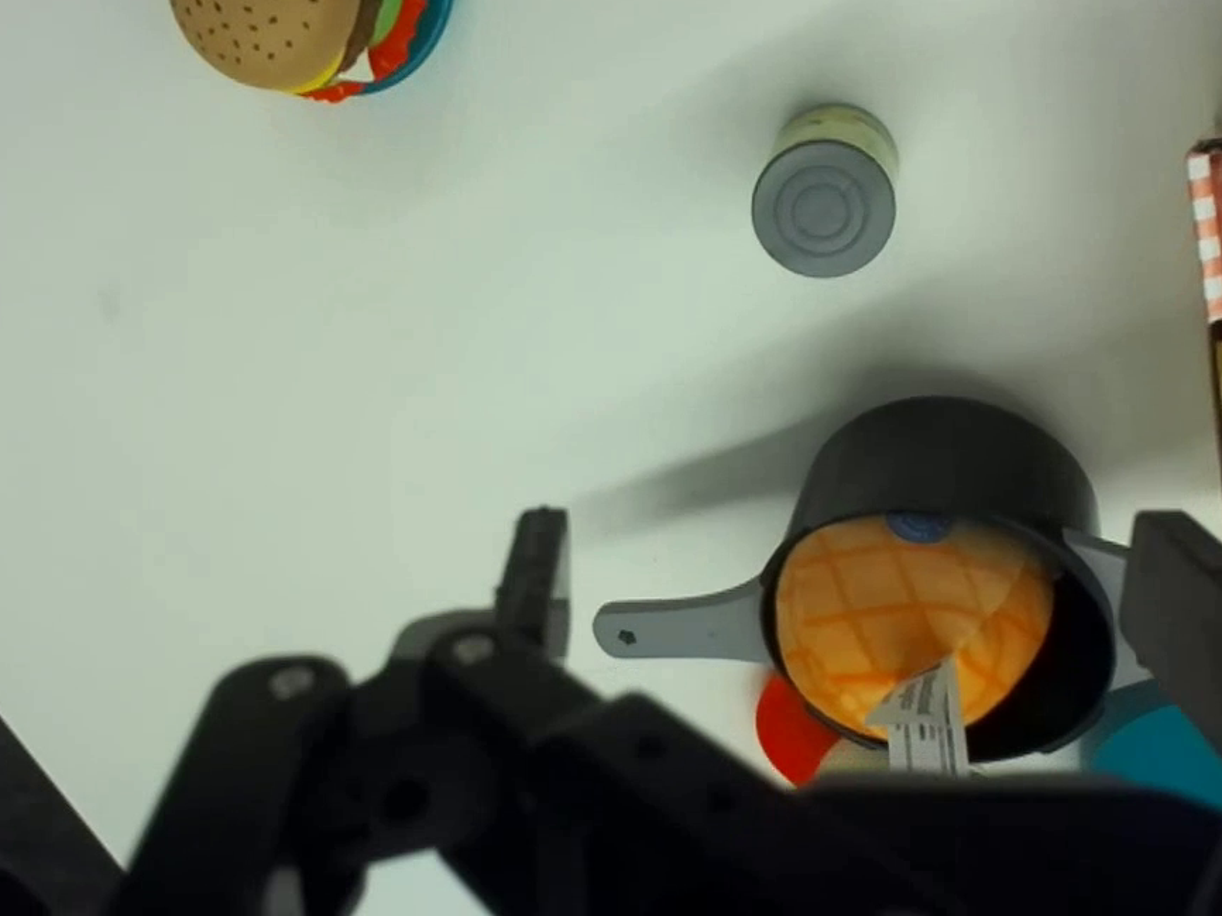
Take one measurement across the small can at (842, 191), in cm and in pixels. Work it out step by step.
Actual size ≈ 4.2 cm
Edge pixels: (754, 186), (894, 195)
Apparent size = √((894 - 754)² + (195 - 186)²) = 140 px
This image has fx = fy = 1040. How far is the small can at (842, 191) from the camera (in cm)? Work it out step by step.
Distance = focal length · actual size / apparent size = 1040 · 4.2 / 140 = 31.2 cm
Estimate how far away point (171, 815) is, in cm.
9.0
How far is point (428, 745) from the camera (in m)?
0.112
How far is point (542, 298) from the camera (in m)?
0.419
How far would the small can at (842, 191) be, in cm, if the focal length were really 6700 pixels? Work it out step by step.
Distance = focal length · actual size / apparent size = 6700 · 4.2 / 140 = 201.0 cm
